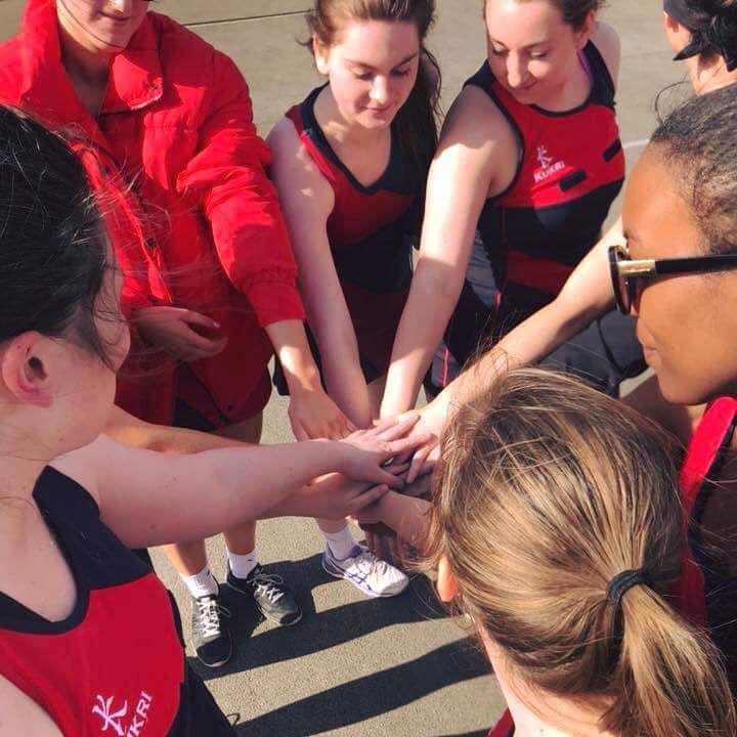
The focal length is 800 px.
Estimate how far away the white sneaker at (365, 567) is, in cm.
293.9
